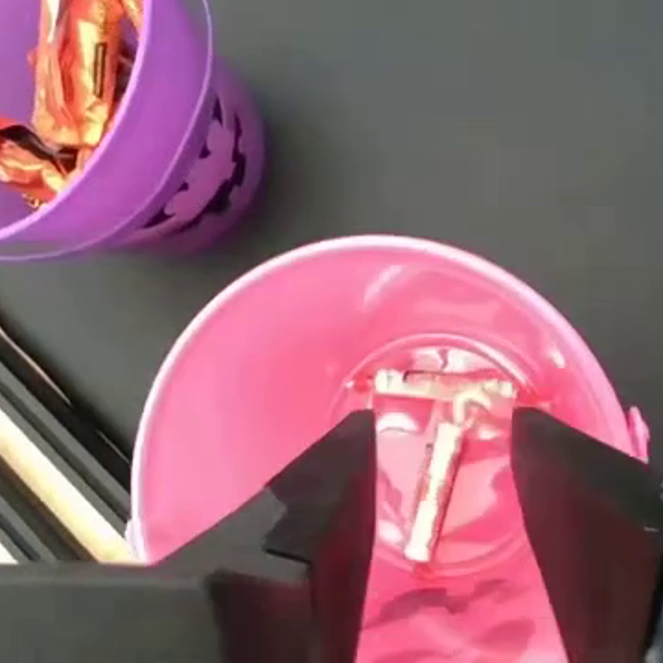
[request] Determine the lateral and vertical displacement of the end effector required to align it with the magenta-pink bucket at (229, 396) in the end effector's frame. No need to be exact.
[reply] Shift 6 cm to the left and 3 cm down.
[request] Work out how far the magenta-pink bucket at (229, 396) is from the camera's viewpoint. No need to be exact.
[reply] Its depth is about 20 cm.
